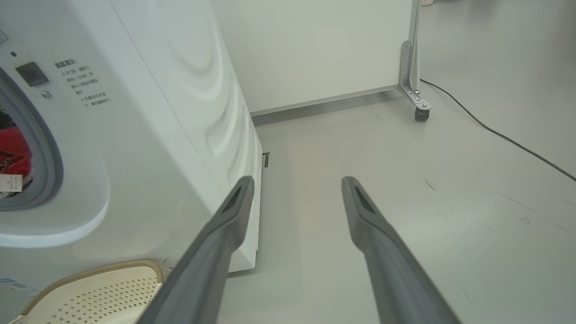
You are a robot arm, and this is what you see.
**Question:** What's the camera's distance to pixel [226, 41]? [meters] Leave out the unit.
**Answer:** 0.687

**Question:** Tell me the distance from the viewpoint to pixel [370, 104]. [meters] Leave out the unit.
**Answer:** 0.877

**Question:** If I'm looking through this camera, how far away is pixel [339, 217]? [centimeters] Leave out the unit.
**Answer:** 52.1

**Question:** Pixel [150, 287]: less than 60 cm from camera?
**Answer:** Yes.

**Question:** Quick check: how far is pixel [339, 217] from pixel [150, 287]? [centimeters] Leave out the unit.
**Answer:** 40.5

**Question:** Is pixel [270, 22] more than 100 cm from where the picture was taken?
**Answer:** No.

